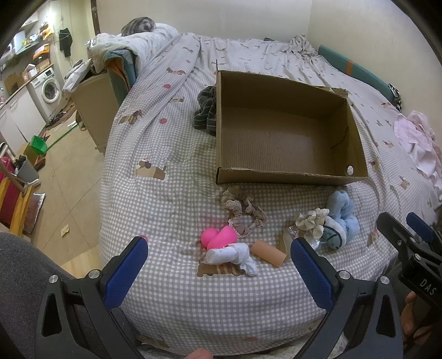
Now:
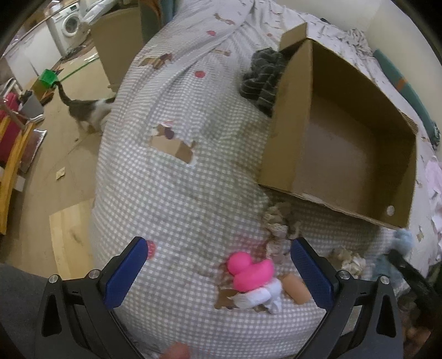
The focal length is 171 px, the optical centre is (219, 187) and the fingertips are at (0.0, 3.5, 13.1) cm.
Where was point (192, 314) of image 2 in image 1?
[180, 283]
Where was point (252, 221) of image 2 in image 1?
[212, 204]
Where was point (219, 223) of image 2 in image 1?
[189, 212]
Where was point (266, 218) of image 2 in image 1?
[222, 200]
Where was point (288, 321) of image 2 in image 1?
[270, 282]
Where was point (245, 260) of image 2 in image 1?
[212, 232]
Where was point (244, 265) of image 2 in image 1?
[211, 236]
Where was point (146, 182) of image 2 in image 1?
[136, 197]
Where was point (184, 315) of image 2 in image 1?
[174, 286]
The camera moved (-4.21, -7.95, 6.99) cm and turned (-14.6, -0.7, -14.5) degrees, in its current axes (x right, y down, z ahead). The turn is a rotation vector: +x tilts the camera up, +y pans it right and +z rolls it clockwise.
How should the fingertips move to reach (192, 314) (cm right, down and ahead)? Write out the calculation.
Match in image 1: (180, 283)
Lens distortion: too large to triangulate
Depth ≈ 14.4 cm
Right of the camera ≈ -2.8 cm
Down from the camera ≈ 13.5 cm
From the fingertips = (right, down, depth) − fingertips = (-2.8, 13.5, 14.4) − (0.0, 3.5, 13.1) = (-2.8, 10.0, 1.3) cm
Between the fingers? no
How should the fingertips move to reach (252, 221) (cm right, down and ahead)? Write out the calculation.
Match in image 1: (212, 204)
Lens distortion: small
Corrected for the turn = (212, 204) rotated by (14.6, 0.7, 14.5) degrees = (216, 159)
Disparity in y = 159 − 221 = -62 px
Pixels from centre = 159 − 187 = -28 px
Depth = (focal length × move down − pixels from centre × move ahead) / disparity = (171 × (-7.95) − (-28) × 6.99) / (-62) = (-1359.45 − (-195.72)) / (-62) = -1163.73 / (-62) = 18.8 cm
Right of the camera ≈ 3.8 cm
Down from the camera ≈ 3.8 cm
From the fingertips = (right, down, depth) − fingertips = (3.8, 3.8, 18.8) − (0.0, 3.5, 13.1) = (3.8, 0.3, 5.7) cm
Between the fingers? no
